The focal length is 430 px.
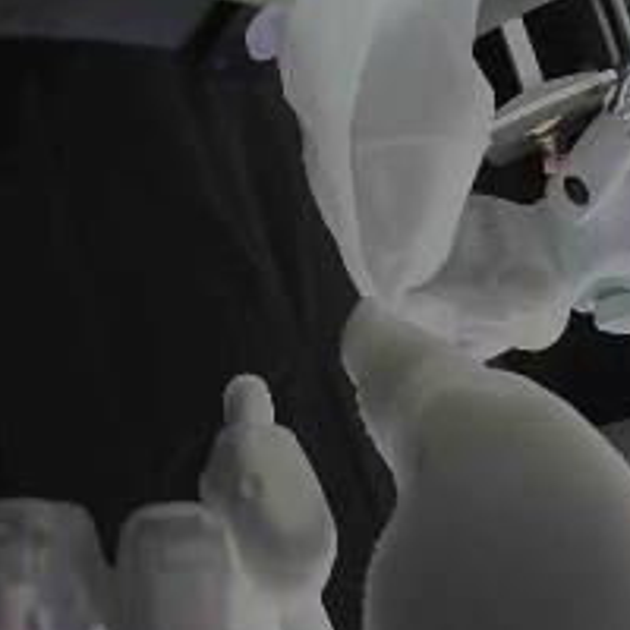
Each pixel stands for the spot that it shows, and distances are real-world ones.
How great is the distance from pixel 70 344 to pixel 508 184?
2555 millimetres

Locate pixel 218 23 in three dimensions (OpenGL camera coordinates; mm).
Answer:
(-89, 219, -372)

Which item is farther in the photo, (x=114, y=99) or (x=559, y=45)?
(x=559, y=45)

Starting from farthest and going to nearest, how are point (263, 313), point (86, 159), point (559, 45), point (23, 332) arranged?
point (559, 45) > point (263, 313) > point (86, 159) > point (23, 332)

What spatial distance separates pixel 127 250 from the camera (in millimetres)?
632

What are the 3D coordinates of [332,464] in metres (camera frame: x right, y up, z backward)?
(0.037, -0.263, -0.909)

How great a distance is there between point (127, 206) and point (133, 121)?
0.137 meters

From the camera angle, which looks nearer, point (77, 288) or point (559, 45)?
point (77, 288)

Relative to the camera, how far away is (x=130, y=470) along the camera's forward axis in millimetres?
537

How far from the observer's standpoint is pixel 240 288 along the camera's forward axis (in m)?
0.818

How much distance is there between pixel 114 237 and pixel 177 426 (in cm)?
25.0

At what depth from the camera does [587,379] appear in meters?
2.538

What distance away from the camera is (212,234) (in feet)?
2.583

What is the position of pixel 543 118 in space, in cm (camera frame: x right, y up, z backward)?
(83.8, 65.5, -147.6)

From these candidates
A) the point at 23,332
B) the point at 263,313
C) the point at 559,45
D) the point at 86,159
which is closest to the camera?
the point at 23,332

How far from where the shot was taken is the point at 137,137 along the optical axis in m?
0.695

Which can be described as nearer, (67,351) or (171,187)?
(67,351)

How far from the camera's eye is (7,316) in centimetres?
46.1

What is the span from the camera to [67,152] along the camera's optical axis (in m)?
0.582

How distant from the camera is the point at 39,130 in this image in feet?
1.808

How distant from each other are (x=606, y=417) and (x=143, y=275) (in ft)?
9.868

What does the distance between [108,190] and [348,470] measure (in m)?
0.683

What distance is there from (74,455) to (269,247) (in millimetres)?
542
